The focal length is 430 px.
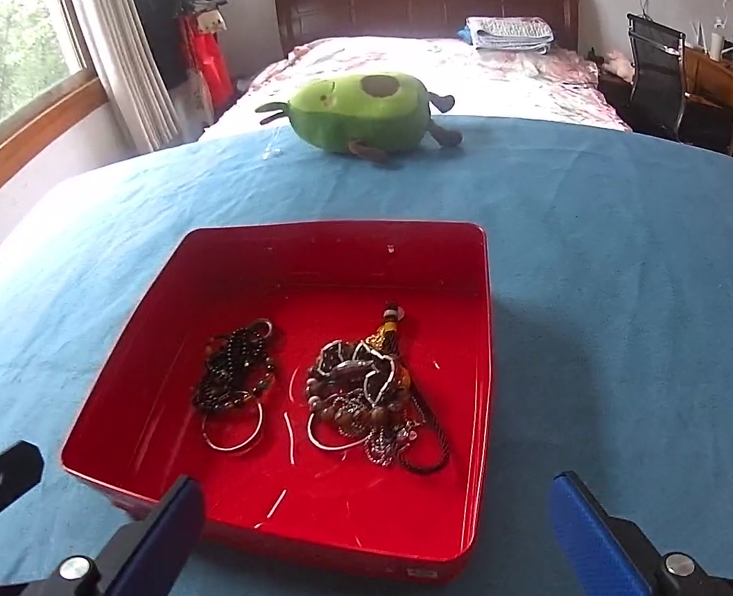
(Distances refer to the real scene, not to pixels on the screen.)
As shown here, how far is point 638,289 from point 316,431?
29.5 centimetres

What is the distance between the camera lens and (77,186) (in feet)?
2.387

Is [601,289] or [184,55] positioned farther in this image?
[184,55]

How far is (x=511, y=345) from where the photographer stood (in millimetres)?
300

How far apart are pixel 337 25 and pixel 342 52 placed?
0.407 metres

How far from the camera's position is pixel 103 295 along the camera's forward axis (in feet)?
1.388

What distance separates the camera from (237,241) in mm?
351

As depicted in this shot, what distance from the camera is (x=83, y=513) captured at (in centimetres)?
24.0

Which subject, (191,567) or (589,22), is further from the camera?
(589,22)

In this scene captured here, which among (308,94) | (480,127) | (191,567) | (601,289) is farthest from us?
(480,127)

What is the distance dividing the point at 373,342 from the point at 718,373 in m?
0.283

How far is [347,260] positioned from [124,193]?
496mm

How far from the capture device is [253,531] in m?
0.167

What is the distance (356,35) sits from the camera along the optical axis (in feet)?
7.507

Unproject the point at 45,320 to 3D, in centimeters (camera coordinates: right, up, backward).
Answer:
(-39.5, -1.2, -41.7)

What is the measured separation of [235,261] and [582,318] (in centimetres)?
29.7

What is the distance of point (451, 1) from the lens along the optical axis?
6.744ft

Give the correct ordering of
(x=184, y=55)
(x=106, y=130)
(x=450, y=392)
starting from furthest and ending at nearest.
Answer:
(x=184, y=55)
(x=106, y=130)
(x=450, y=392)

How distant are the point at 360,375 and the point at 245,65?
280.6 cm

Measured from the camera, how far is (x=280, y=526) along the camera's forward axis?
228mm

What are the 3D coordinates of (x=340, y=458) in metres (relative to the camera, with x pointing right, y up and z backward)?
(-0.017, -0.101, -0.256)

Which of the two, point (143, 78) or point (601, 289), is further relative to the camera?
point (143, 78)

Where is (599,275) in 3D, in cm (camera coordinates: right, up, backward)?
(20.5, 2.5, -33.8)
